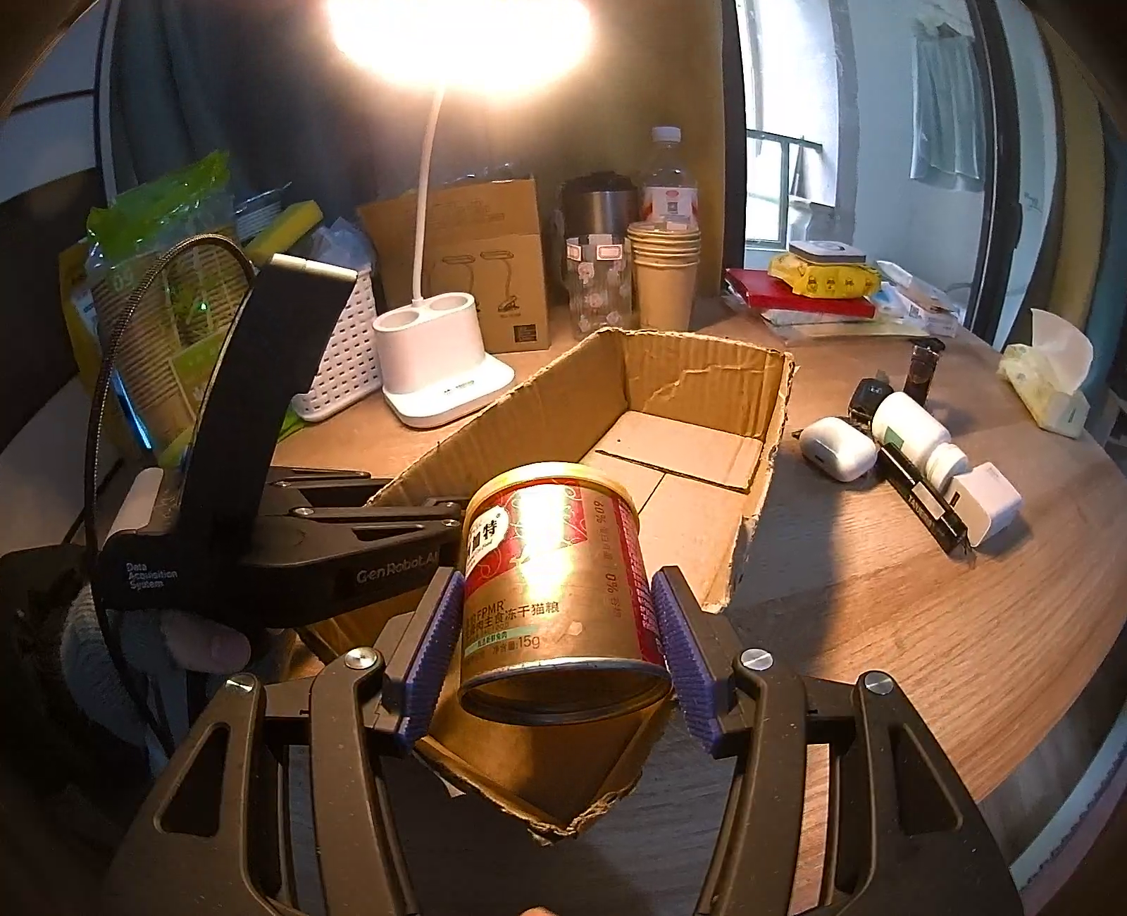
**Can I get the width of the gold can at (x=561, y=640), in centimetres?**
4.6 cm.

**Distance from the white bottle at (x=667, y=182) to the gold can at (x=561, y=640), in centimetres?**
46.3 cm.

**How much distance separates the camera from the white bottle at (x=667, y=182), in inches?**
15.1 in.

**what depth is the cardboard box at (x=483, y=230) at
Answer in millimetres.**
342 mm.

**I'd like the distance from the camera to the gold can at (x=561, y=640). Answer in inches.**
3.4 in.

